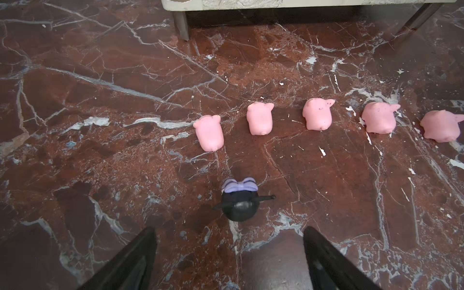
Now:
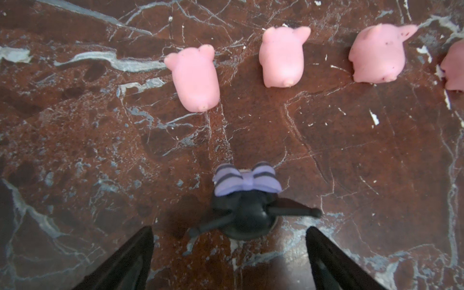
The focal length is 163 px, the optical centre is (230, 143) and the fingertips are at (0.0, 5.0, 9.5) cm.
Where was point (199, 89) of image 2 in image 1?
[212, 138]
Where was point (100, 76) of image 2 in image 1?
[150, 132]
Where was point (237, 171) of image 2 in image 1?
[235, 180]
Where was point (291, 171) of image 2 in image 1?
[270, 187]
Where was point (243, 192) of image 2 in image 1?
[238, 191]
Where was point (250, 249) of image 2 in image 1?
[246, 239]
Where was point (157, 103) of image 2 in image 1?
[185, 146]
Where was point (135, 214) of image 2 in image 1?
[171, 217]
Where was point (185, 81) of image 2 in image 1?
[204, 135]
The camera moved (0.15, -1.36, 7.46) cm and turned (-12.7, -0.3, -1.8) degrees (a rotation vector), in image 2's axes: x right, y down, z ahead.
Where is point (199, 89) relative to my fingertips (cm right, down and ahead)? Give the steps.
Match in image 1: (212, 138)
Lens distortion: small
Corrected for the turn = (212, 138) rotated by (12.7, 0.3, 1.8) degrees = (213, 100)
Parallax in x = 213 - 199 = 14 px
Pixels from centre = 213 - 230 = -17 px
Depth = (focal length * move right - pixels from centre * move ahead) / parallax = (163 * 0.15 - (-17) * 7.46) / 14 = (24.45 - (-126.82)) / 14 = 151.27 / 14 = 10.8 cm
Right of the camera: about -2.0 cm
Down from the camera: about -3.4 cm
From the fingertips = (right, down, depth) - fingertips = (-2.0, -3.4, 10.8) - (0.0, 5.0, 9.5) = (-2.0, -8.4, 1.3) cm
Would closing now pinch that exact spot? no
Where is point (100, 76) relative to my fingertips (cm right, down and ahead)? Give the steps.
Match in image 1: (150, 132)
Lens distortion: small
Corrected for the turn = (150, 132) rotated by (12.7, 0.3, 1.8) degrees = (149, 92)
Parallax in x = 149 - 100 = 49 px
Pixels from centre = 149 - 230 = -81 px
Depth = (focal length * move right - pixels from centre * move ahead) / parallax = (163 * 0.15 - (-81) * 7.46) / 49 = (24.45 - (-604.26)) / 49 = 628.71 / 49 = 12.8 cm
Right of the camera: about -10.3 cm
Down from the camera: about -5.0 cm
From the fingertips = (right, down, depth) - fingertips = (-10.3, -5.0, 12.8) - (0.0, 5.0, 9.5) = (-10.3, -10.0, 3.3) cm
Would closing now pinch that exact spot? no
